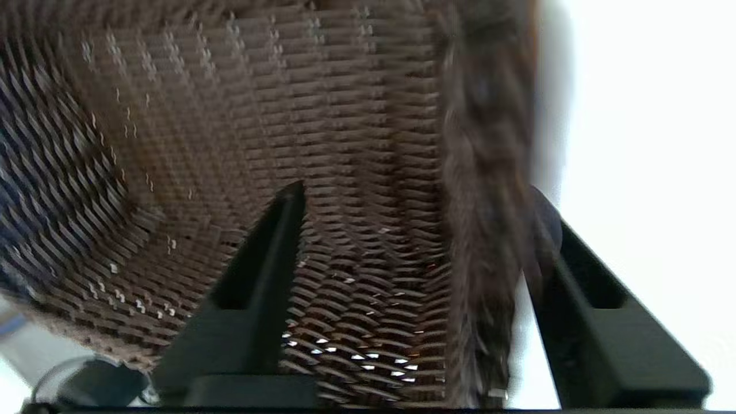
Of point column 711, row 312 and point column 671, row 86, which sits deeper in the scene? I'd go with point column 711, row 312.
how far apart point column 645, row 172 and point column 711, row 312 About 0.116 m.
Tell me the distance between the camera and point column 688, row 332. About 0.269 m.
Can you tell how far point column 572, row 29 is from the camera? 0.214 m or so.
